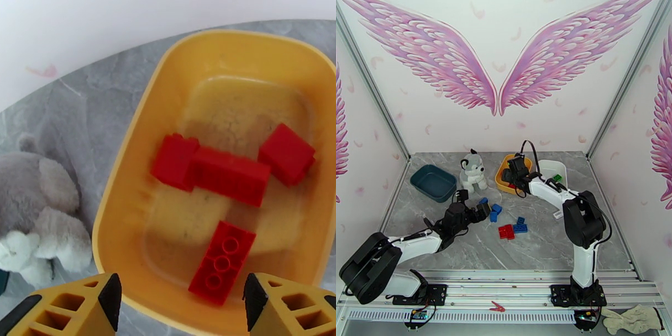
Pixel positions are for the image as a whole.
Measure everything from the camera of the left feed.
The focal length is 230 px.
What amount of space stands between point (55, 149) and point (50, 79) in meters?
0.160

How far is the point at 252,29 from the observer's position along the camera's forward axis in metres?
0.257

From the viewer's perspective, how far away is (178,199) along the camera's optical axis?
21.6cm

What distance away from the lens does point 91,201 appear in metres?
0.253

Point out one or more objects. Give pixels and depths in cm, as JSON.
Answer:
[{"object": "grey-and-white plush dog", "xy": [14, 215], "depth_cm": 16.0}, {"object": "yellow container", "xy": [119, 182], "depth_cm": 17.9}]

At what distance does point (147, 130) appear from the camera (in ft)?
0.646

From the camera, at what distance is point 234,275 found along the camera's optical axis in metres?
0.162

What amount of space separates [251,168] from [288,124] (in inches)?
2.81

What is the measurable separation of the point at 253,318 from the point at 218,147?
0.166 meters

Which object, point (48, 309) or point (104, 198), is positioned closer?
point (48, 309)

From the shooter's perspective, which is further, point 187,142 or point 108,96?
point 108,96

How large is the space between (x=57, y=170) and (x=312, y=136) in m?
0.270

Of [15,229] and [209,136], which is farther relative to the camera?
[209,136]

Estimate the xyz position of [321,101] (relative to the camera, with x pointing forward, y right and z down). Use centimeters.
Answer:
(17.3, 14.0, -6.2)

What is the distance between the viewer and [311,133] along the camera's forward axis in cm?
18.9

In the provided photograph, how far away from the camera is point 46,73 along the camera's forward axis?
1.142ft

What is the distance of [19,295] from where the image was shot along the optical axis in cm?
25.3

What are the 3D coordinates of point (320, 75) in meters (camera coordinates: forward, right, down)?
(0.159, 0.134, -0.082)
